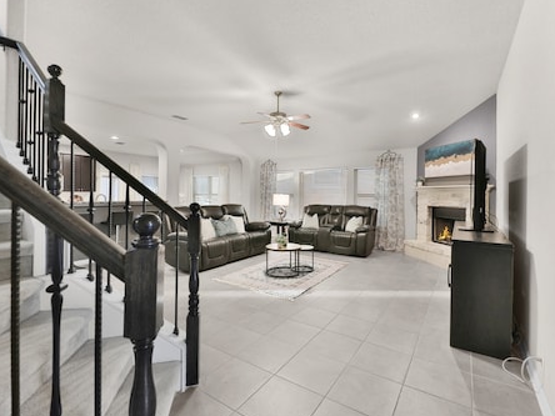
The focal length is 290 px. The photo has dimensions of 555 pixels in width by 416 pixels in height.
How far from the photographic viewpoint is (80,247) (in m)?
0.72

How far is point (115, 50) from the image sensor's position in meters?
3.20

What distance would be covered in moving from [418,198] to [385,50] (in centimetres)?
379

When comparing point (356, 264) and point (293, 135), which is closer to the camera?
point (356, 264)

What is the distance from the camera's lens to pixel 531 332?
80.1 inches

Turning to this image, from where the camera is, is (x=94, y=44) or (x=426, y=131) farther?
(x=426, y=131)

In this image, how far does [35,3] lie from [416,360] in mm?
4389

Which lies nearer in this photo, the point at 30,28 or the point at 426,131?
the point at 30,28

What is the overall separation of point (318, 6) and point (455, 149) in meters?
3.84

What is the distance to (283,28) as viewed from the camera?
264cm

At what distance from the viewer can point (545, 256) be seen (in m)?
1.69

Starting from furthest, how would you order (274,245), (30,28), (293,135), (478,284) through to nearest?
(293,135), (274,245), (30,28), (478,284)

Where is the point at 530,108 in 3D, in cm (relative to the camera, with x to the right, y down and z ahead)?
(181, -72, 199)

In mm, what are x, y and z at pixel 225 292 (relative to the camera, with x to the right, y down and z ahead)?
(-626, 1030, 3730)

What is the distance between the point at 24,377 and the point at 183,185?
9.51 meters

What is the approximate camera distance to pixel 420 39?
269cm

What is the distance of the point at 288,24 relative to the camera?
2.58m

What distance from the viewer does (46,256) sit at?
190 cm

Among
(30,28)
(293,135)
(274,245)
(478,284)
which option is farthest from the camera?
(293,135)

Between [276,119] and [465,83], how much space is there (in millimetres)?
2511

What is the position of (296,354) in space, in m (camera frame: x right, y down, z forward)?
(0.16, 1.11, 2.33)

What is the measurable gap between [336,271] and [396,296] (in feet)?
4.12

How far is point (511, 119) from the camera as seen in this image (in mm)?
2744
